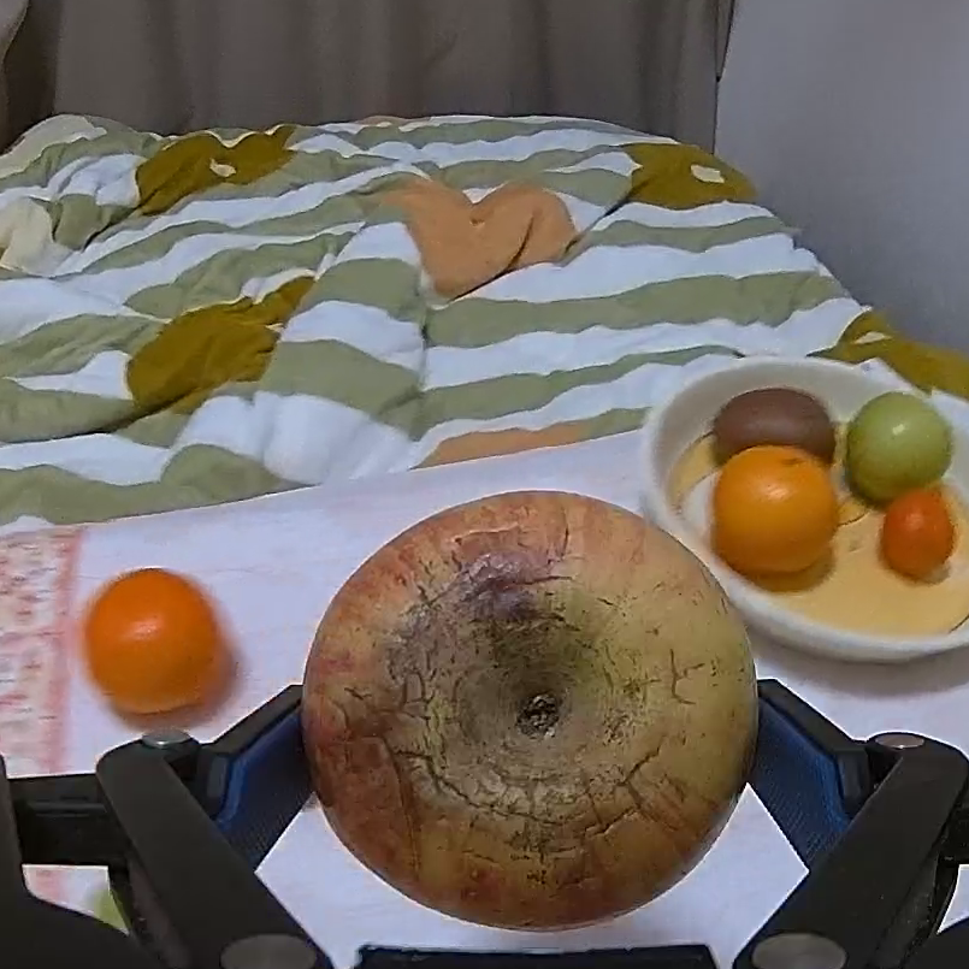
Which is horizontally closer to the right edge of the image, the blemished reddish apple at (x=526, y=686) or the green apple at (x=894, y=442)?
The green apple.

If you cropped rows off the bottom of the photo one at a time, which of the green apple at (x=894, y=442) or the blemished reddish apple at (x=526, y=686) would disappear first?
The blemished reddish apple.

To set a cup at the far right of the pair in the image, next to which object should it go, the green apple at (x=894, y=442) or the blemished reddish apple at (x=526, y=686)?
The green apple.

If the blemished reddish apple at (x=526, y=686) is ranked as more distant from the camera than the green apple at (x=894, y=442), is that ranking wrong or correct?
Wrong.

